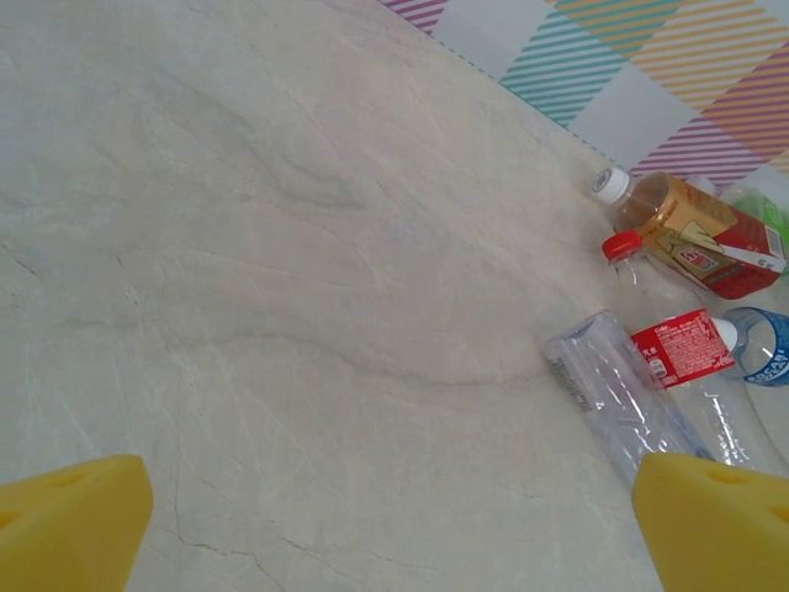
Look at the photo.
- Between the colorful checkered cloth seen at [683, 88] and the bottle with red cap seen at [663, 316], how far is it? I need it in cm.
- ~21.9 centimeters
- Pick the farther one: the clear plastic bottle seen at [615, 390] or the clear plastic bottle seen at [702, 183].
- the clear plastic bottle seen at [702, 183]
